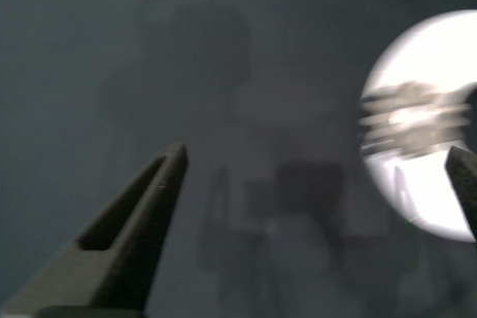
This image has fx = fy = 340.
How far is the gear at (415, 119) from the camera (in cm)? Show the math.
Real size ≈ 5.6 cm
Endpoints: (369, 113), (461, 126)
Size in pixels = √((461 − 369)² + (126 − 113)²) = 93 px
Distance from the camera = focal length × real size / size in pixels = 340 × 5.6 / 93 = 20.5 cm
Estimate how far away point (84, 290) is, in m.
0.067
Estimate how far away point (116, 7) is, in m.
0.200
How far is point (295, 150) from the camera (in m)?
0.202
